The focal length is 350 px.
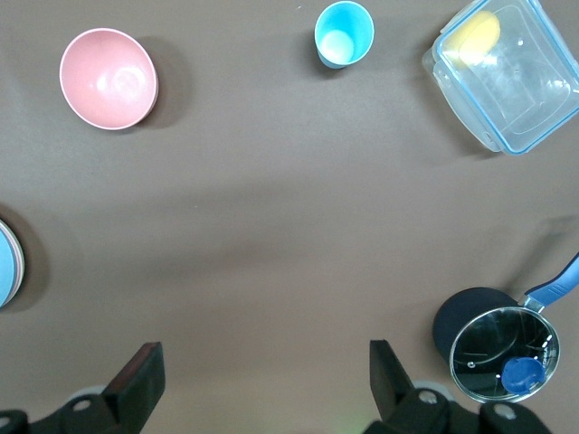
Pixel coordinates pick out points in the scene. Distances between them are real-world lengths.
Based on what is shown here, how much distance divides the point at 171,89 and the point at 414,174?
0.409 metres

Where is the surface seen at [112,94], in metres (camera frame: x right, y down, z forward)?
(-0.277, -0.192, 0.537)

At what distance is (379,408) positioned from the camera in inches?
5.15

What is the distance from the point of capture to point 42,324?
2.056 ft

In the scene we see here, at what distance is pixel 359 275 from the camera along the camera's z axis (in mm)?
603

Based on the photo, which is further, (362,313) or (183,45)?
(362,313)

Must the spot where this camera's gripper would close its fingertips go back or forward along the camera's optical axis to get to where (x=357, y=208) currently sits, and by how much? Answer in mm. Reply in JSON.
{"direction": "forward", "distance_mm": 416}

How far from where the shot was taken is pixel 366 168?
1.859ft

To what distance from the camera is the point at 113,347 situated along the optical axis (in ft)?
2.087

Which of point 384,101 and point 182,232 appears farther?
point 182,232

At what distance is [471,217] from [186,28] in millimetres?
544

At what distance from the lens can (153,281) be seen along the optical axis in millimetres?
610

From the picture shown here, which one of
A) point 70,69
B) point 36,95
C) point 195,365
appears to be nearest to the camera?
point 70,69

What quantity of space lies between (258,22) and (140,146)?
0.266 m

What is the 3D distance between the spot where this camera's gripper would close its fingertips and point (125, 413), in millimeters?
66

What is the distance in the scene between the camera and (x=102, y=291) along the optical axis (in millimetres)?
614

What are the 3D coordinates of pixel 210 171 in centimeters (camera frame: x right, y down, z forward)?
(-13.3, -7.7, 57.0)

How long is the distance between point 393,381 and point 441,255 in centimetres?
52.8

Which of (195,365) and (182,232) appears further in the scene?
(195,365)

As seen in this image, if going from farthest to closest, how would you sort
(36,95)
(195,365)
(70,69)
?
(195,365) > (36,95) > (70,69)

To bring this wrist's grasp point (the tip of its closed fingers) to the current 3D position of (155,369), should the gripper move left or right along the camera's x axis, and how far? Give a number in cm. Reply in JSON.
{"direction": "left", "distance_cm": 4.5}

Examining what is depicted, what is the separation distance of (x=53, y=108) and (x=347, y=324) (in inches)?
23.81

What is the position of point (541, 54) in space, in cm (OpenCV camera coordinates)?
(35.0, -23.0, 48.6)

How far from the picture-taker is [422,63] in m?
0.533

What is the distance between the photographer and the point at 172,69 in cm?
53.8

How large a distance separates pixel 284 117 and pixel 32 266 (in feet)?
1.661

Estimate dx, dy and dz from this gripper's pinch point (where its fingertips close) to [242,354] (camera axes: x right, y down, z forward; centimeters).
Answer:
(-7.8, 18.9, 47.2)
